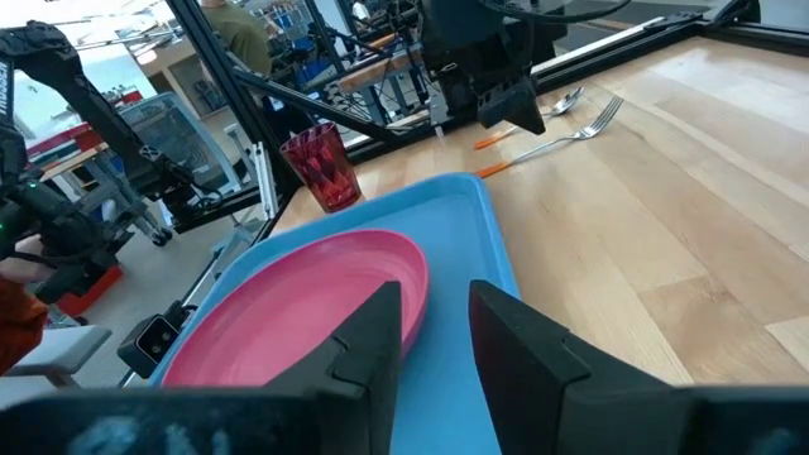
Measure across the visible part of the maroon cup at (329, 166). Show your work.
Actual size ≈ 7.3 cm
Opposite edges: (302, 180), (346, 158)
Size in pixels = √((346 − 302)² + (180 − 158)²) = 49 px
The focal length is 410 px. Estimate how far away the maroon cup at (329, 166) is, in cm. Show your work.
Depth = focal length × actual size ÷ size in pixels = 410 × 7.3 ÷ 49 = 61.1 cm
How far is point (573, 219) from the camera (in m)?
0.38
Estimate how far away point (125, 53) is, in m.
4.24
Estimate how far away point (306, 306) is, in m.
0.41
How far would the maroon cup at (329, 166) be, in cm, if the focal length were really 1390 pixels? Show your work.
Depth = focal length × actual size ÷ size in pixels = 1390 × 7.3 ÷ 49 = 207.1 cm
